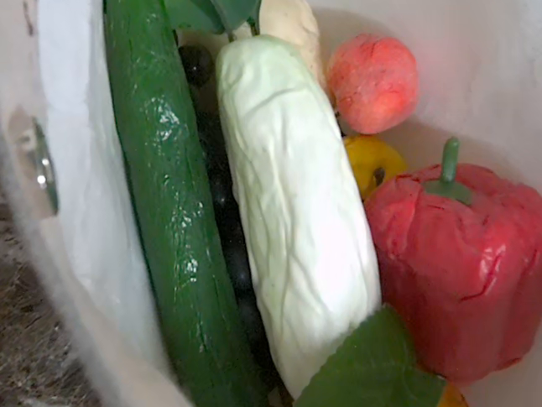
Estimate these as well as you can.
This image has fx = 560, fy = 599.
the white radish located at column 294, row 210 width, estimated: 0.041 m
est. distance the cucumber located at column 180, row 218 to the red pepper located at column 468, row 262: 0.099 m
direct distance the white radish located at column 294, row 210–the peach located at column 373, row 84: 0.080 m
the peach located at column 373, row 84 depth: 0.237 m
